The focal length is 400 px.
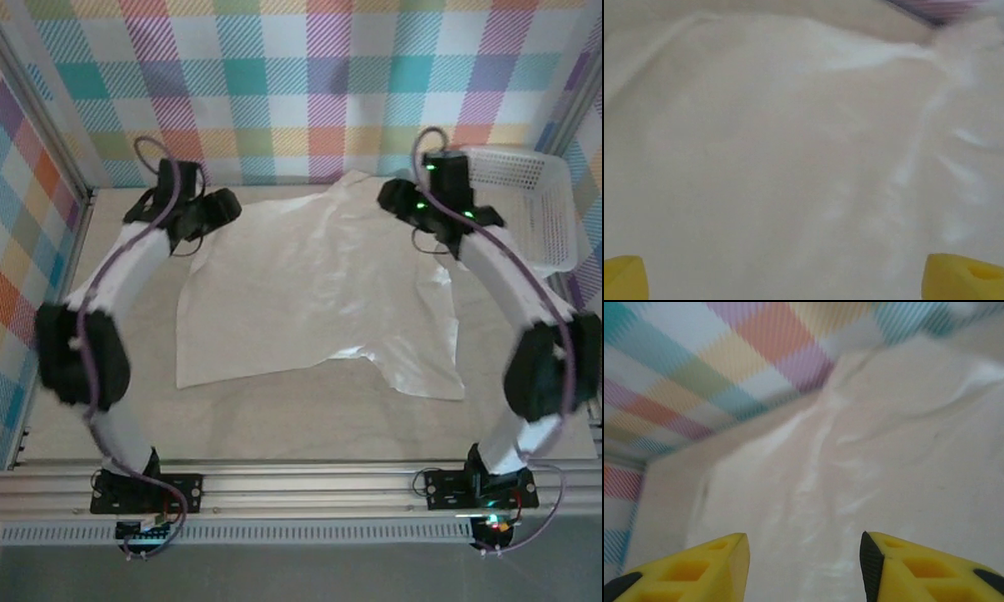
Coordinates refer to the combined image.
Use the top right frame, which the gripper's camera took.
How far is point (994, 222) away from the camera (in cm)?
42.6

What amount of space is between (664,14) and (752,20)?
2.81 inches

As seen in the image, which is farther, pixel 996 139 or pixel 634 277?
pixel 996 139

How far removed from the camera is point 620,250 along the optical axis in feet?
0.808

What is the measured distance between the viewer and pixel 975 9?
43.1 cm

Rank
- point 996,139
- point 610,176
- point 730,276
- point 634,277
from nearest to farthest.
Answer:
point 634,277, point 610,176, point 730,276, point 996,139

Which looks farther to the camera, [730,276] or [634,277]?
[730,276]

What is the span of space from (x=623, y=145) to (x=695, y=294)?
4.28 inches

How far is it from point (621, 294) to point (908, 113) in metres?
0.346

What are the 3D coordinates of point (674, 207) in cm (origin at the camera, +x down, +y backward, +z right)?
(3.9, -26.7, -8.7)

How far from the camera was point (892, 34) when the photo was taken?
1.315ft

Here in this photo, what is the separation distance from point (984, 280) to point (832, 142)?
26.4cm

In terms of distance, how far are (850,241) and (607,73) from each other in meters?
0.224

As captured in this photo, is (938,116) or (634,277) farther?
(938,116)

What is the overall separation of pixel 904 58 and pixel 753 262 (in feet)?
0.813

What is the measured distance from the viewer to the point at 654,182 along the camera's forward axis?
26.3 cm

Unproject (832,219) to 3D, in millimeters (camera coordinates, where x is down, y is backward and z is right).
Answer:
(55, -328, 22)

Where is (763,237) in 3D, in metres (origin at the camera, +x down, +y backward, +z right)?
(0.063, -0.296, -0.030)

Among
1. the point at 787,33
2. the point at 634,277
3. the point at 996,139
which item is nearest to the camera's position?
the point at 634,277

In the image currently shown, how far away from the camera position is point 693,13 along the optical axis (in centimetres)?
29.6

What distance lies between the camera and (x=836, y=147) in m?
0.343

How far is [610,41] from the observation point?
263mm

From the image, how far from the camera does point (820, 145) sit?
0.335 m
